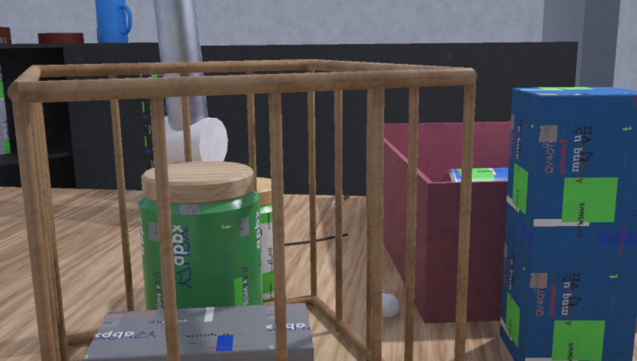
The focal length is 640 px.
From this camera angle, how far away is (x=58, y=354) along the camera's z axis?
0.331 m

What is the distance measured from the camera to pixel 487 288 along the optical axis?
53.4 centimetres

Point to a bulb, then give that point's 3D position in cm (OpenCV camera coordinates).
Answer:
(389, 305), at (6.0, 10.5, 54.0)

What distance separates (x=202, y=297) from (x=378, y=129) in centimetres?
18.2

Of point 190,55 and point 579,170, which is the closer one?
point 579,170

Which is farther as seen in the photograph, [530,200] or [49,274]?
[530,200]

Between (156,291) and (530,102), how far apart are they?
28.0 cm

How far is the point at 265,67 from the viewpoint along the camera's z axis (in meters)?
0.514

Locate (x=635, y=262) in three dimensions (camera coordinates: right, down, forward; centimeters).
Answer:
(21.0, 5.5, 42.6)

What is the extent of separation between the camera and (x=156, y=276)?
42.5 cm

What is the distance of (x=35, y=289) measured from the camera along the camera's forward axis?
266mm

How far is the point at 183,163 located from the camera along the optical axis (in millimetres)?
470

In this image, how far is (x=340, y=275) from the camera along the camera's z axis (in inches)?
20.22

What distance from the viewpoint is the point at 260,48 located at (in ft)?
4.319

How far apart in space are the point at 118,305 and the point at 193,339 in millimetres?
255

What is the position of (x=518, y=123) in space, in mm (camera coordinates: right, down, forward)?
(142, -41, 456)

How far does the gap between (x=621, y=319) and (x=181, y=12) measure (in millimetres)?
564
